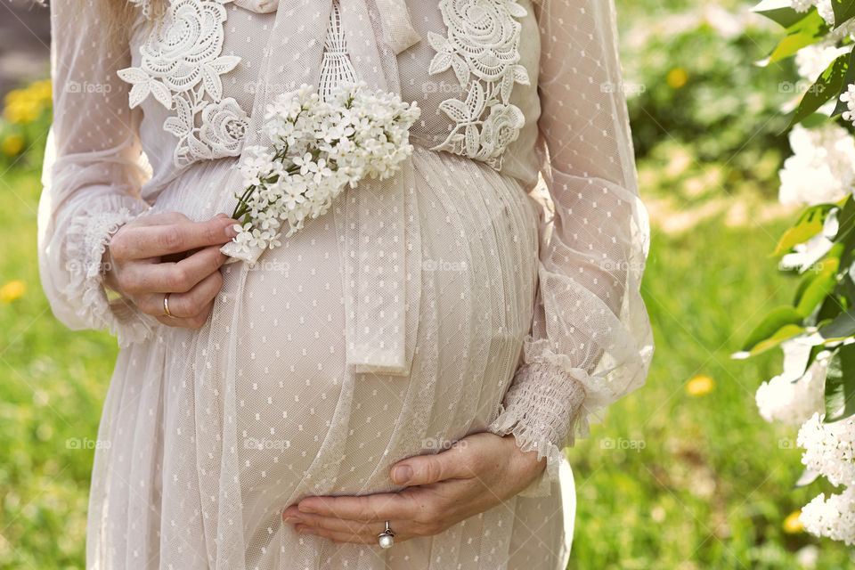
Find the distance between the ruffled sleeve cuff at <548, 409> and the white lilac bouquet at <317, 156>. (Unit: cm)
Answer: 23.5
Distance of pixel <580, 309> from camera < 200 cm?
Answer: yes
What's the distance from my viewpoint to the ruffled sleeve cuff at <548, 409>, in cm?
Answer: 85.2
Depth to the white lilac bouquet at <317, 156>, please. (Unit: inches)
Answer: 31.6
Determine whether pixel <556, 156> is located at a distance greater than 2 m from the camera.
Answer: no
